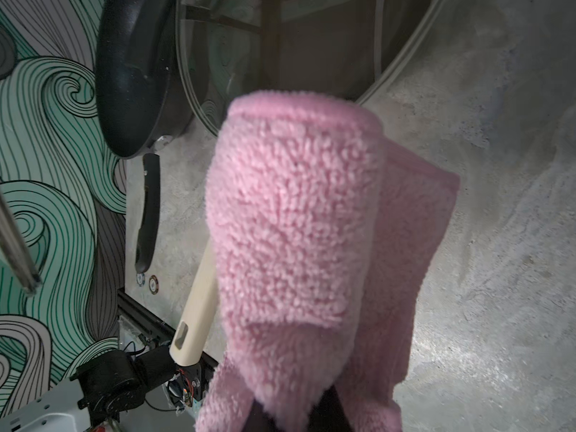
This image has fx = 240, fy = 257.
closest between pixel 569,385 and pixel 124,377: Pixel 569,385
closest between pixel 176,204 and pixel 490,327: Pixel 490,327
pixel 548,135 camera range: 7.1 inches
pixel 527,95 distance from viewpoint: 7.3 inches
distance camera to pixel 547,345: 7.2 inches
